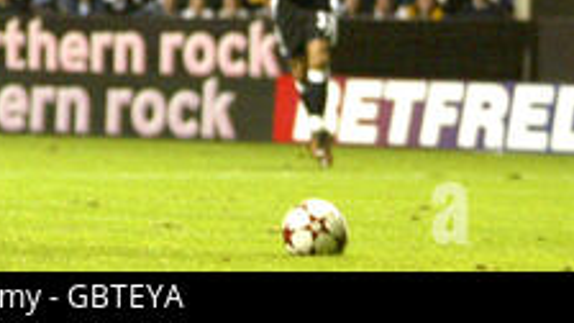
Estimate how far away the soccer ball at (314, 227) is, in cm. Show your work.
Opposite edges: (280, 227), (348, 227)
Actual size ~ 31.0 cm
Apparent size = 348 - 280 = 68 px
Focal length ~ 2410 px
Distance = focal length * actual size / apparent size = 2410 * 31.0 / 68 = 1098.7 cm
